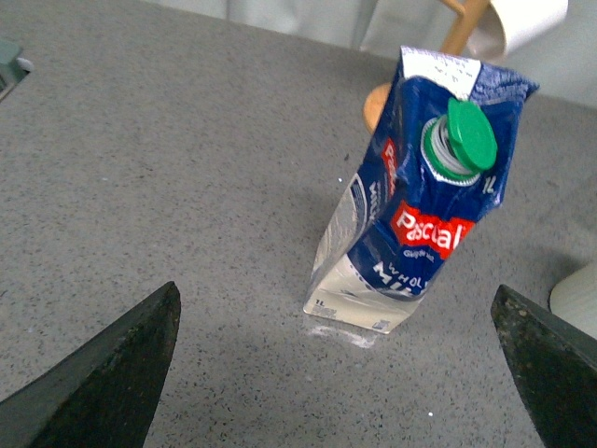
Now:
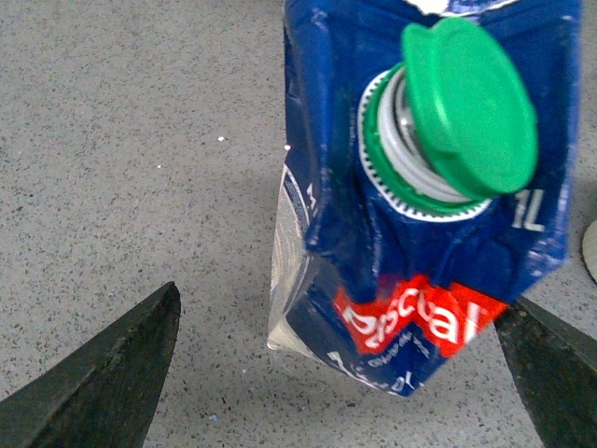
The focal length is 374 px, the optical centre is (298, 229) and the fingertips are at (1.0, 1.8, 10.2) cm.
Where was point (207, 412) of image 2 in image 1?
[251, 344]
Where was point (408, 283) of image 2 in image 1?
[430, 217]
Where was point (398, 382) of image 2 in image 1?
[414, 280]
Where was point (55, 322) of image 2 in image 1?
[153, 258]
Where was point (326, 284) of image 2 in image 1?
[388, 212]
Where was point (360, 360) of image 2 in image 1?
[399, 251]
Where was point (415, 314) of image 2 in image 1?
[429, 240]
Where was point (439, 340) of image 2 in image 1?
[440, 248]
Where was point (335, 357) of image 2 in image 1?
[378, 268]
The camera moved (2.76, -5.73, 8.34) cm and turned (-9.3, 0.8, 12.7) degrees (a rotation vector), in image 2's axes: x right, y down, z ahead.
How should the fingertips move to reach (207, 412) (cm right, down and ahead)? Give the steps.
Match in image 1: (251, 344)
Lens distortion: small
Without the rotation = (251, 344) rotated by (9.3, -0.8, -12.7) degrees = (267, 288)
Parallax in y = 288 − 412 = -124 px
Pixels from centre = 288 − 229 = 59 px
Depth = (focal length × move down − pixels from centre × move ahead) / parallax = (374 × (-5.73) − 59 × 8.34) / (-124) = (-2143.02 − 492.06) / (-124) = -2635.08 / (-124) = 21.3 cm
Right of the camera = (x − centre x) × depth / focal length = (207 − 298) × 21.3 / 374 = -5.2 cm
Down from the camera = (y − centre y) × depth / focal length = (412 − 229) × 21.3 / 374 = 10.4 cm
From the fingertips = (right, down, depth) − fingertips = (-5.2, 10.4, 21.3) − (1.0, 1.8, 10.2) = (-6.2, 8.6, 11.1) cm
Between the fingers? no
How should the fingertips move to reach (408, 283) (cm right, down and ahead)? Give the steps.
Match in image 1: (430, 217)
Lens distortion: small
Without the rotation = (430, 217) rotated by (9.3, -0.8, -12.7) degrees = (415, 127)
Parallax in y = 127 − 283 = -156 px
Pixels from centre = 127 − 229 = -102 px
Depth = (focal length × move down − pixels from centre × move ahead) / parallax = (374 × (-5.73) − (-102) × 8.34) / (-156) = (-2143.02 − (-850.68)) / (-156) = -1292.34 / (-156) = 8.3 cm
Right of the camera = (x − centre x) × depth / focal length = (408 − 298) × 8.3 / 374 = 2.4 cm
Down from the camera = (y − centre y) × depth / focal length = (283 − 229) × 8.3 / 374 = 1.2 cm
From the fingertips = (right, down, depth) − fingertips = (2.4, 1.2, 8.3) − (1.0, 1.8, 10.2) = (1.4, -0.6, -1.9) cm
Between the fingers? maybe
